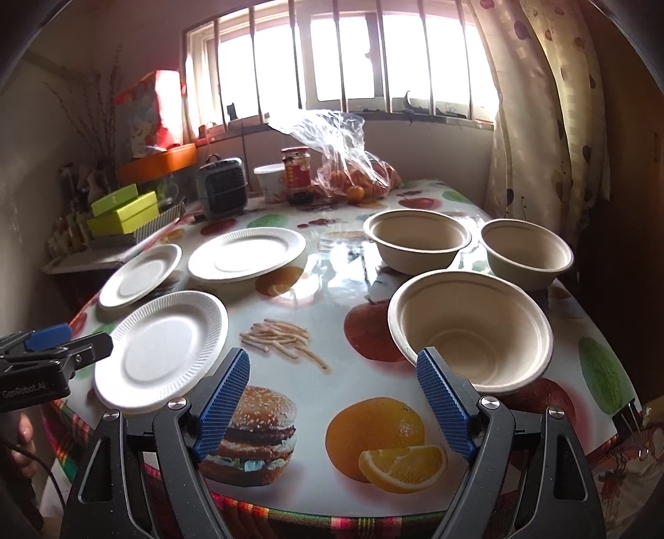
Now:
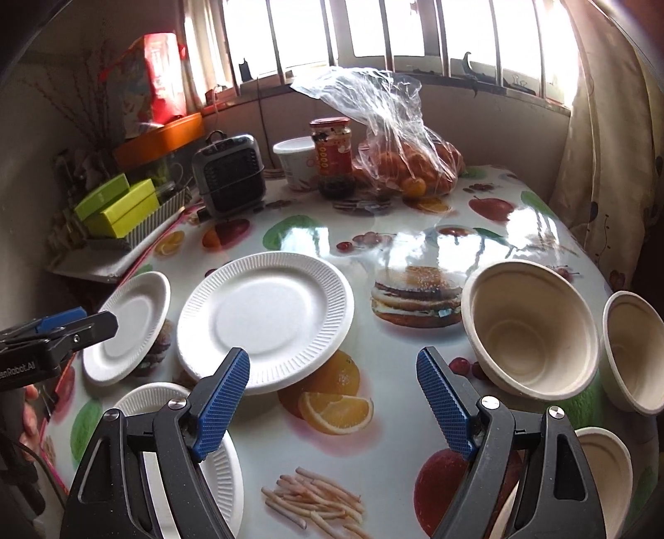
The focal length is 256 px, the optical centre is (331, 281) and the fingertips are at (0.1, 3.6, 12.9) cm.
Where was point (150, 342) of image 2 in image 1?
[160, 281]
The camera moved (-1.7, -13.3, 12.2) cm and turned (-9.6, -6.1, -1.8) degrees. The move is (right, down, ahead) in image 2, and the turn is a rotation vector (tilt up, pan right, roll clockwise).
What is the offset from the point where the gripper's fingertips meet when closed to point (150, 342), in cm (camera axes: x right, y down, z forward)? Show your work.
In image 1: (160, 281)
Lens distortion: too large to triangulate
Estimated depth: about 20.9 cm
Right of the camera: about -18.7 cm
Down from the camera: about 6.3 cm
Offset = (right, down, depth) - fingertips = (-18.7, 6.3, 20.9) - (0.1, 3.6, 12.9) = (-18.8, 2.7, 8.0) cm
If I closed now, would that point be between the fingertips? no
